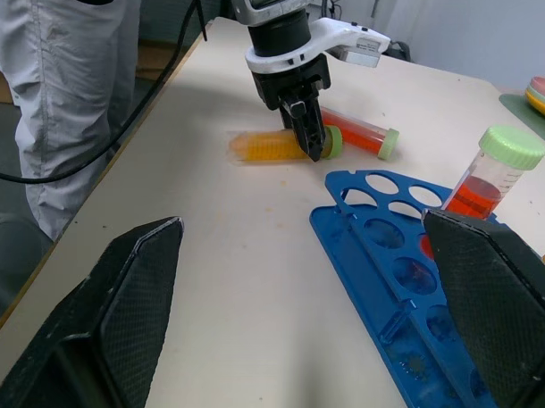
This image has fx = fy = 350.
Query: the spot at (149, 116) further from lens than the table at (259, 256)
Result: Yes
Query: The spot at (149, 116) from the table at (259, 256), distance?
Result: 205 millimetres
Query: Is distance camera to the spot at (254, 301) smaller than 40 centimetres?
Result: Yes
